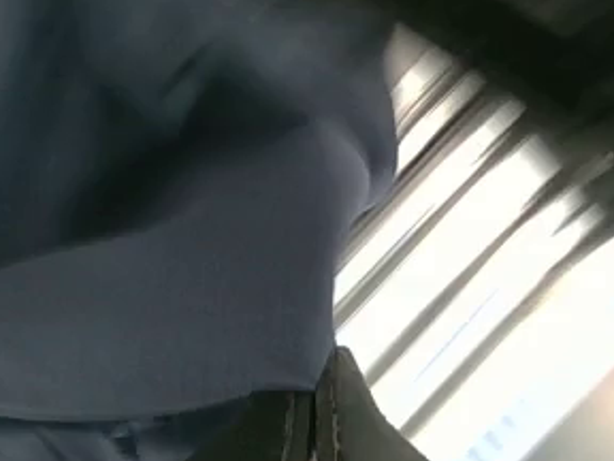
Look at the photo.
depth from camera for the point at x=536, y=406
0.403 m
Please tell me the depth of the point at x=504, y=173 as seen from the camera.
0.387 m
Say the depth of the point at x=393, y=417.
0.383 m
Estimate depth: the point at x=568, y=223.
0.398 m
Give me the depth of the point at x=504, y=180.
0.387 m
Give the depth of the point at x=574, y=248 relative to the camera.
0.401 m
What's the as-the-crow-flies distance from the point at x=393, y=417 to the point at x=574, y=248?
0.119 m
